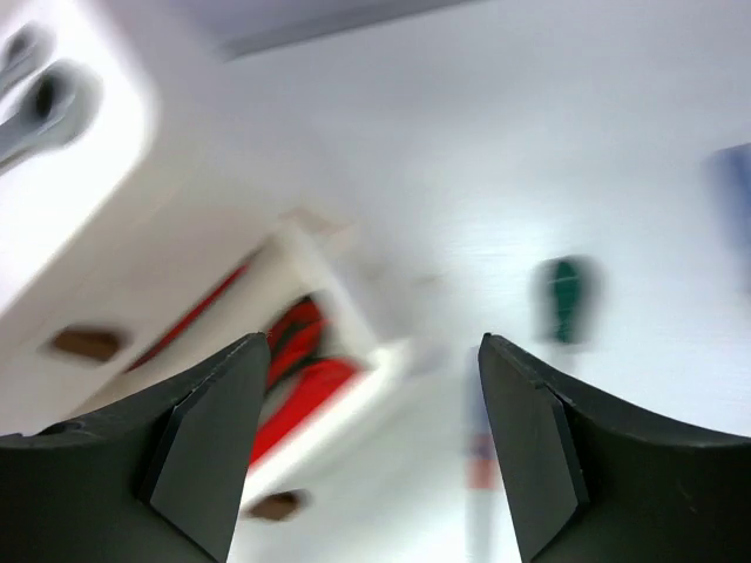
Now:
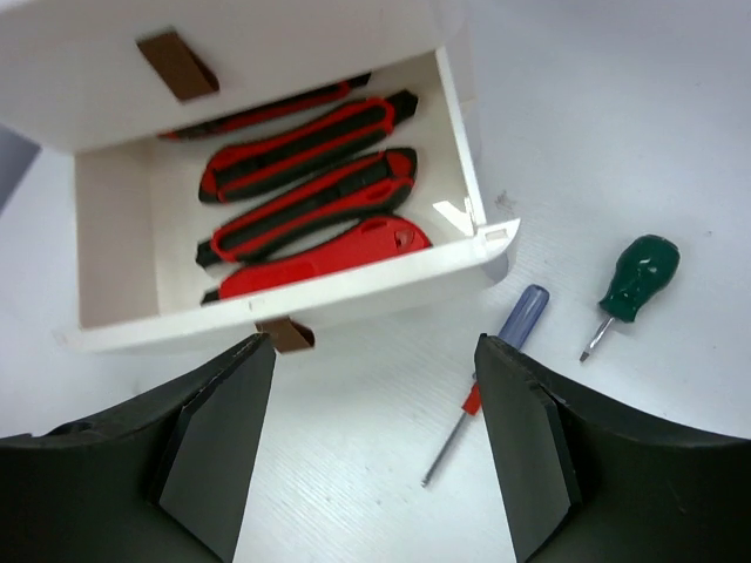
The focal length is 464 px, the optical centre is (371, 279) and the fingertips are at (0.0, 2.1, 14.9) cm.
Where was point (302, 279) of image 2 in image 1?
[267, 450]
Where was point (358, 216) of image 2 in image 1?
[294, 371]
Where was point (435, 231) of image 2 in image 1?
[361, 354]
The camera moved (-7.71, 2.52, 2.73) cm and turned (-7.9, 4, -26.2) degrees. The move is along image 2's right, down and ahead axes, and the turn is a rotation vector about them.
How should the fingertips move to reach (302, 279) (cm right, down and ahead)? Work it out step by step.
Match in image 1: (267, 450)
Lens distortion: small
Corrected for the turn = (267, 450) rotated by (7.9, -4, 26.2) degrees = (187, 316)
Parallax in x = 187 - 302 = -115 px
Pixels from centre = 187 - 371 = -184 px
Depth = (focal length * move right - pixels from centre * move ahead) / parallax = (464 * (-7.71) - (-184) * 2.73) / (-115) = (-3577.44 - (-502.32)) / (-115) = -3075.12 / (-115) = 26.7 cm
Right of the camera = (x - centre x) * depth / focal length = (302 - 371) * 26.7 / 464 = -4.0 cm
Down from the camera = (y - centre y) * depth / focal length = (279 - 279) * 26.7 / 464 = 0.0 cm
Offset = (right, down, depth) - fingertips = (-4.0, 0.0, 26.7) - (0.0, 2.1, 14.9) = (-4.0, -2.1, 11.8) cm
Between the fingers? no
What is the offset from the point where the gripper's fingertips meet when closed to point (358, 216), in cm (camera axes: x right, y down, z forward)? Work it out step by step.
Match in image 1: (294, 371)
Lens distortion: small
Corrected for the turn = (294, 371) rotated by (7.9, -4, 26.2) degrees = (244, 258)
Parallax in x = 244 - 358 = -114 px
Pixels from centre = 244 - 371 = -127 px
Depth = (focal length * move right - pixels from centre * move ahead) / parallax = (464 * (-7.71) - (-127) * 2.73) / (-114) = (-3577.44 - (-346.71)) / (-114) = -3230.73 / (-114) = 28.3 cm
Right of the camera = (x - centre x) * depth / focal length = (358 - 371) * 28.3 / 464 = -0.8 cm
Down from the camera = (y - centre y) * depth / focal length = (216 - 279) * 28.3 / 464 = -3.8 cm
Offset = (right, down, depth) - fingertips = (-0.8, -3.8, 28.3) - (0.0, 2.1, 14.9) = (-0.8, -5.9, 13.4) cm
Between the fingers? no
